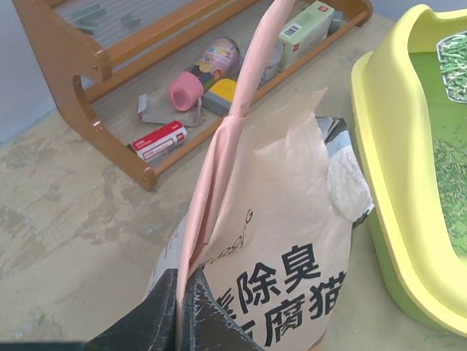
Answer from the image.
sideways offset the litter box at (x=450, y=267) vs gripper
a) right 20.2 centimeters
b) left 20.2 centimeters
a)
Tell me the along-axis distance from the gripper's tips to the litter box at (x=450, y=267).
a) 4.5 centimeters
b) 2.3 centimeters
c) 17.8 centimeters
d) 9.0 centimeters
d)
